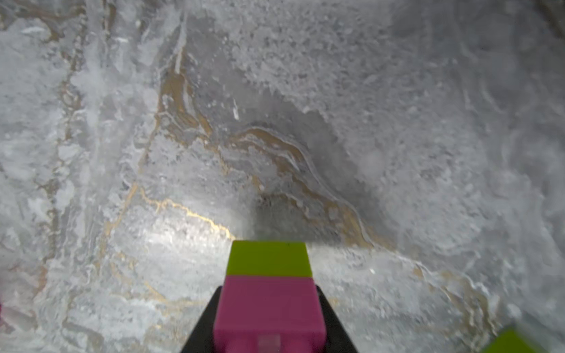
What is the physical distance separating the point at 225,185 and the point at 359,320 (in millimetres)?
103

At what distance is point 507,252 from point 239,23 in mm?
163

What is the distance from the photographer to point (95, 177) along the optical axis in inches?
4.21

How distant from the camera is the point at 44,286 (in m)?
0.124

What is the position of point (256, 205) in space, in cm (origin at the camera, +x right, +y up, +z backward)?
(-1.3, -1.3, -11.2)

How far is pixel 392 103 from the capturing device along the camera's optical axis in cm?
10.1

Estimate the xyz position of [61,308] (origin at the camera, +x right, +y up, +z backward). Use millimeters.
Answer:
(-129, -72, -128)

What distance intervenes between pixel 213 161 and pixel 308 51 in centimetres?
6.1

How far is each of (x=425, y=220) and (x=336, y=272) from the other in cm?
5.0

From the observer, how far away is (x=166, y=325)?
0.132 m

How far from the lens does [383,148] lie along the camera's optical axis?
106 mm

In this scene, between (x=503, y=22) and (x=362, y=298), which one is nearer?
(x=503, y=22)

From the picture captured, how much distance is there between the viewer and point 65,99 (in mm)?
97

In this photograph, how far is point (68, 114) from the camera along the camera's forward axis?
99mm

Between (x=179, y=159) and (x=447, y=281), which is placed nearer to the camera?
(x=179, y=159)

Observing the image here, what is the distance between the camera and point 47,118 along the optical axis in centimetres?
9.9

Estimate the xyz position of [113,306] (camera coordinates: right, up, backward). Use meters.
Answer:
(-0.097, -0.070, -0.128)

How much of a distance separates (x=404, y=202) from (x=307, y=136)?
56 millimetres

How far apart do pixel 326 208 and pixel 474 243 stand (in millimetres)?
76

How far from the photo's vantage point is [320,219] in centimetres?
11.5
